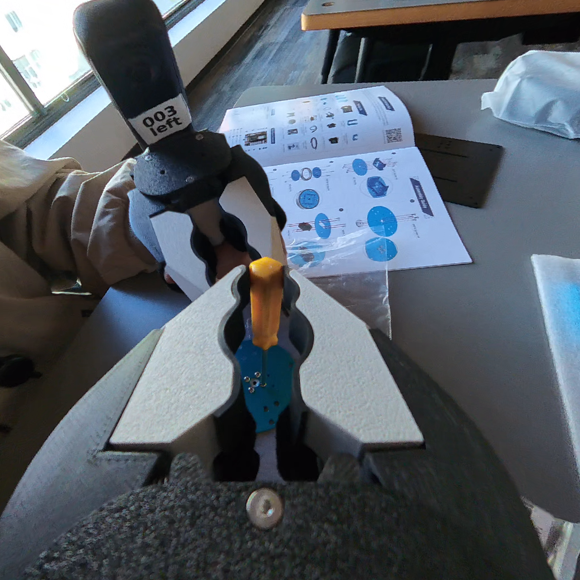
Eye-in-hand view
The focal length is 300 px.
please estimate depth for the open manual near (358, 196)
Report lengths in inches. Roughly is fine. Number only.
15
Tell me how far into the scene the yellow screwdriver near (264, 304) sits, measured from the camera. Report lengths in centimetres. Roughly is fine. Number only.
15
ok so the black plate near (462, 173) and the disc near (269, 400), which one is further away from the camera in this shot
black plate
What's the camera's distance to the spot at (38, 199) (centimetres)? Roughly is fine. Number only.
34
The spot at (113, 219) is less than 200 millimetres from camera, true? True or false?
false
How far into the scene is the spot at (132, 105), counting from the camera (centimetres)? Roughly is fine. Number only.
18
